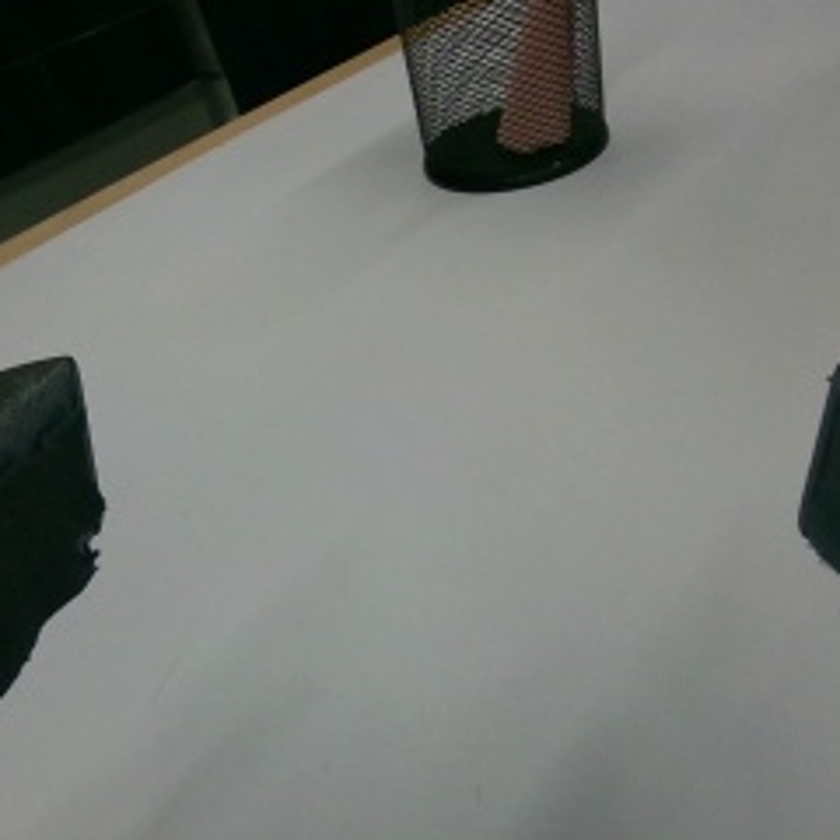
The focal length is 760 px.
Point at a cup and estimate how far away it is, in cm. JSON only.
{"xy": [509, 89], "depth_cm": 29.6}
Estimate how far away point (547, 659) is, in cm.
14.8
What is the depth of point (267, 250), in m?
0.330
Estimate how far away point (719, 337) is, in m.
0.212
